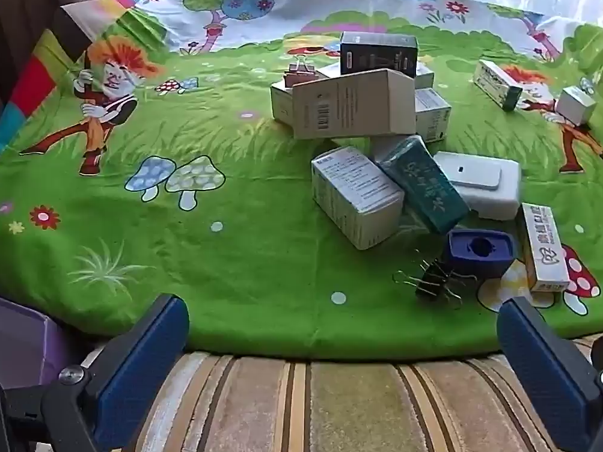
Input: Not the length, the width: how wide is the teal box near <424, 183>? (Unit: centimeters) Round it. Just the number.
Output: 3
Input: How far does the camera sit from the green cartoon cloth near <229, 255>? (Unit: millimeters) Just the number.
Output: 265
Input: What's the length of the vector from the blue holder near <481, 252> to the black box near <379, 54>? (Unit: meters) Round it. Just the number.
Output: 0.24
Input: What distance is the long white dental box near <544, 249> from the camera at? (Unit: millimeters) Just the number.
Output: 257
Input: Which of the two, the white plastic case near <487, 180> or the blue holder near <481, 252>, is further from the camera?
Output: white plastic case
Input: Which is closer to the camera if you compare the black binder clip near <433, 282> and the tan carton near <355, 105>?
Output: black binder clip
